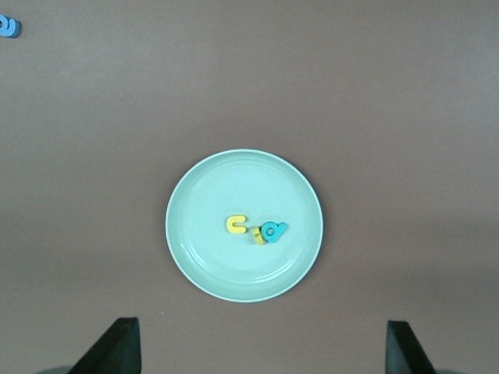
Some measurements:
The distance separating the blue plate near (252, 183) from the fingertips is fifteen inches.
